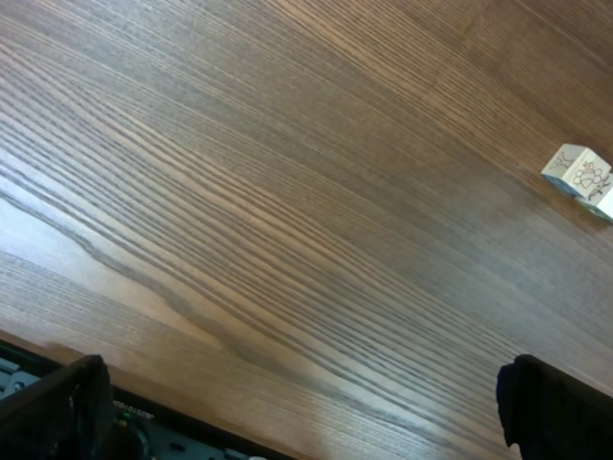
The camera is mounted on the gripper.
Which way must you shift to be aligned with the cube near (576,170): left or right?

Looks like right.

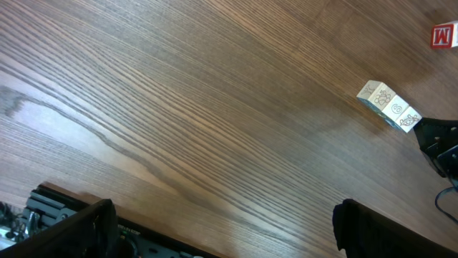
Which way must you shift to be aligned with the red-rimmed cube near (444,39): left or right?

Looks like right.

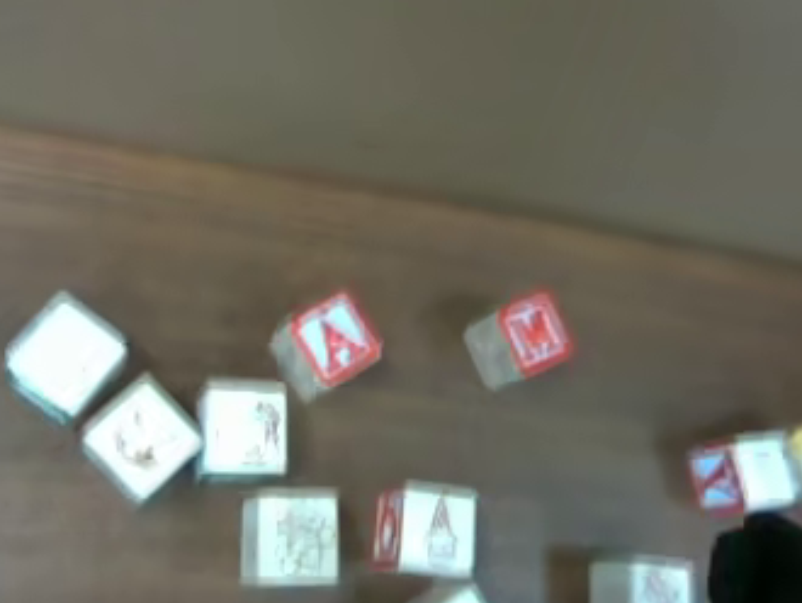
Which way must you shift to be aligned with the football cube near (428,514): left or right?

Looks like right.

